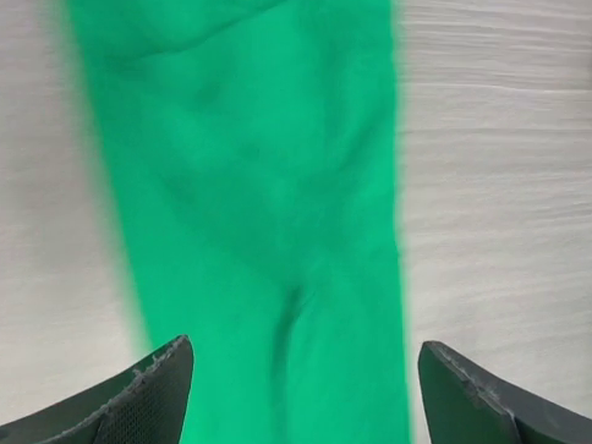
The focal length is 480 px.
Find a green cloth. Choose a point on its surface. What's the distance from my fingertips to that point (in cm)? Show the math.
Where the fingertips would meet: at (309, 346), depth ≈ 14.9 cm
Green cloth: at (244, 107), depth ≈ 31.8 cm
Ahead = object depth - fingertip depth = 31.8 - 14.9 = 16.9 cm
Right of the fingertips ≈ -4.7 cm
Down from the fingertips ≈ -13.8 cm
Straight-line distance = √(ahead² + right² + down²) = √(16.9² + (-4.7)² + (-13.8)²) = 22.3 cm
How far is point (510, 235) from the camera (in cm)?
41.1
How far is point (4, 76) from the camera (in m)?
0.275
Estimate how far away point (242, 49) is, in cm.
31.2
